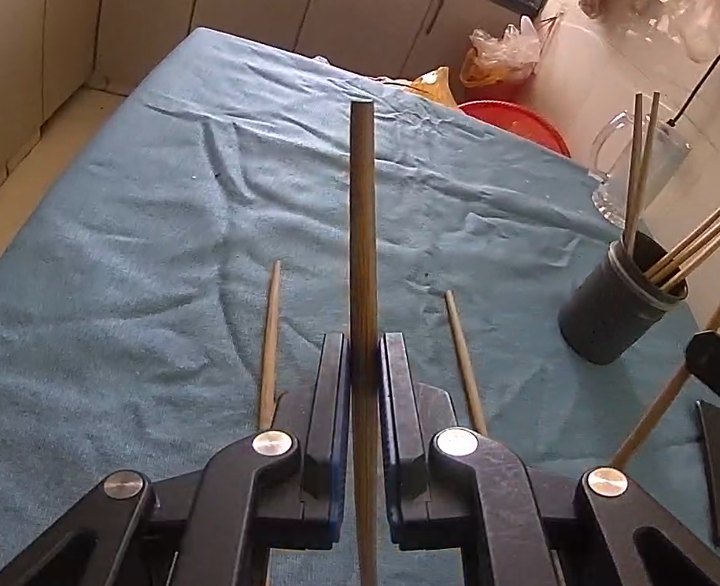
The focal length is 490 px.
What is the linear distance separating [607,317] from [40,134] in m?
1.60

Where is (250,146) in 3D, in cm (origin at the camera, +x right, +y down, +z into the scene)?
(-10.1, -13.2, 42.3)

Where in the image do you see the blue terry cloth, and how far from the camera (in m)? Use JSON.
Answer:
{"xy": [116, 295], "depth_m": 0.278}

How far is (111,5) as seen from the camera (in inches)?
50.23

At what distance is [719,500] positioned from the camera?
32.4 cm

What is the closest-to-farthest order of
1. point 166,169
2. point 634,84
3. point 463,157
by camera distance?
1. point 166,169
2. point 463,157
3. point 634,84

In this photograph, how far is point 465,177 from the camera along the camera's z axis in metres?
0.53

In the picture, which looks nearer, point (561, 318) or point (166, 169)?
point (166, 169)

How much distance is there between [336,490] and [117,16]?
1767mm

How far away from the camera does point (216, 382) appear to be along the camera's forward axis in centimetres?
27.2

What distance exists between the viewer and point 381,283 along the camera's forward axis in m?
0.37

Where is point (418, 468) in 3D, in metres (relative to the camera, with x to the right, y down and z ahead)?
(0.009, 0.029, 0.077)

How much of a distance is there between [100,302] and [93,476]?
111mm

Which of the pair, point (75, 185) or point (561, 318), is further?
point (561, 318)

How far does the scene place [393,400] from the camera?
95 mm

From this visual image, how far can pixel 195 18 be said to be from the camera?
1336 millimetres

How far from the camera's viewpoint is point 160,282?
0.981ft

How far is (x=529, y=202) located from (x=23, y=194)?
131.9 cm
